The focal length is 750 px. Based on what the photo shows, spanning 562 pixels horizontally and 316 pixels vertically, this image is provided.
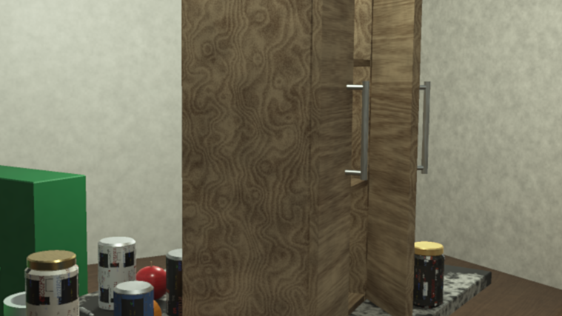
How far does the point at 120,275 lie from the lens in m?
1.307

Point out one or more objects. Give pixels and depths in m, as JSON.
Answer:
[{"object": "jar", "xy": [52, 297], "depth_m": 1.071}, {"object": "can", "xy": [114, 267], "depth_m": 1.303}]

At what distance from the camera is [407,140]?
1.227 meters

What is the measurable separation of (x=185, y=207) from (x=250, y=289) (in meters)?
0.163

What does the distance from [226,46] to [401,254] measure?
459mm

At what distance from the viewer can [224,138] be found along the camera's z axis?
1.125m

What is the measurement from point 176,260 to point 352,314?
325 millimetres

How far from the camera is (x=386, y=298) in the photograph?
4.323 feet

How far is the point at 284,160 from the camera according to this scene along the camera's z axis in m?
1.091

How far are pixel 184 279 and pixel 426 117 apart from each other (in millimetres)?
479

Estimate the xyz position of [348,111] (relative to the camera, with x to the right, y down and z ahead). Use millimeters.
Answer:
(107, -74, 1190)

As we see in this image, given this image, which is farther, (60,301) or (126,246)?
(126,246)

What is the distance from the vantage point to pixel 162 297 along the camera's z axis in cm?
140.0

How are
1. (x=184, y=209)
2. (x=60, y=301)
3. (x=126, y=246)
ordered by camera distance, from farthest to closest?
(x=126, y=246)
(x=184, y=209)
(x=60, y=301)

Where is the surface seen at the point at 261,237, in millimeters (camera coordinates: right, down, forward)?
(-29, 119, 1118)

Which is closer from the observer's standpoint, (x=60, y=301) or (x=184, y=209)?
(x=60, y=301)

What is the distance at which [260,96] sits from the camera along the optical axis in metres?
1.096

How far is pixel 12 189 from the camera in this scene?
255.9 centimetres
